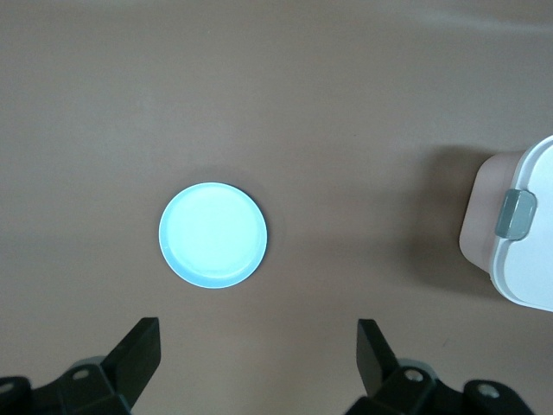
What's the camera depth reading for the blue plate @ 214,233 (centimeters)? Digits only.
58.7

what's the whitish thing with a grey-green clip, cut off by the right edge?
a lidded container

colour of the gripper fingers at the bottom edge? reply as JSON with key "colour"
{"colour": "black"}

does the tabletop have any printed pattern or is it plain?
The tabletop is plain, with no printed pattern.

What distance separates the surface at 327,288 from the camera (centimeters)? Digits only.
60.6

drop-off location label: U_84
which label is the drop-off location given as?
U_84

